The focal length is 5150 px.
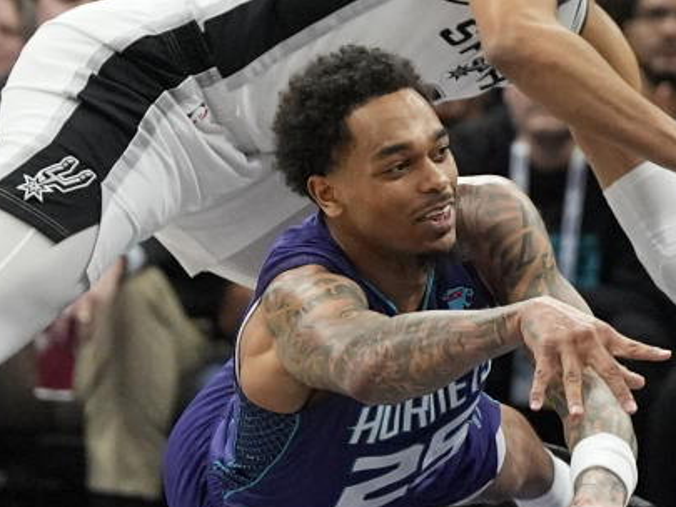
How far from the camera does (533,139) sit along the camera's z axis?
1640 centimetres

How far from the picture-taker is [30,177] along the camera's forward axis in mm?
9595

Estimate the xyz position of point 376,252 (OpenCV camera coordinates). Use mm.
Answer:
(67, -1, 8923)

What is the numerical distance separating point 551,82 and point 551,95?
0.04 metres

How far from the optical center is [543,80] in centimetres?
887

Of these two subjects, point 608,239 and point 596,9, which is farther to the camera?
point 608,239

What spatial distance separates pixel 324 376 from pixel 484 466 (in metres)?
1.47

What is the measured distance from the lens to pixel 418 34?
9.91m

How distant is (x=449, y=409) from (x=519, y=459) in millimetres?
969

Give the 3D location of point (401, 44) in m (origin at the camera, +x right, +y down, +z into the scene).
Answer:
(0.12, -0.40, 9.92)

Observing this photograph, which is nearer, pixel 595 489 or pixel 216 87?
pixel 595 489

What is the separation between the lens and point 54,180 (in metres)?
9.58

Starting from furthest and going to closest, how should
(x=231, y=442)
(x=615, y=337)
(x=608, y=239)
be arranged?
(x=608, y=239)
(x=231, y=442)
(x=615, y=337)

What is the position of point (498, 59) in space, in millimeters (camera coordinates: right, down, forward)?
(277, -336, 8895)

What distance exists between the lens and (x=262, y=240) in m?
10.5

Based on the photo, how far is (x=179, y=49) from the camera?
33.0ft

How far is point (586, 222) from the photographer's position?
1629cm

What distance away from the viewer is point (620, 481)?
814cm

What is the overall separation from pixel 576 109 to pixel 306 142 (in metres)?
0.47

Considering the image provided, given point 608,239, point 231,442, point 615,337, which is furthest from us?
point 608,239

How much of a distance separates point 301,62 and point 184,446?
2.64 ft

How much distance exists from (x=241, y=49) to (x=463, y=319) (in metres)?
2.08

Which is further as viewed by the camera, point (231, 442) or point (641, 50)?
point (641, 50)
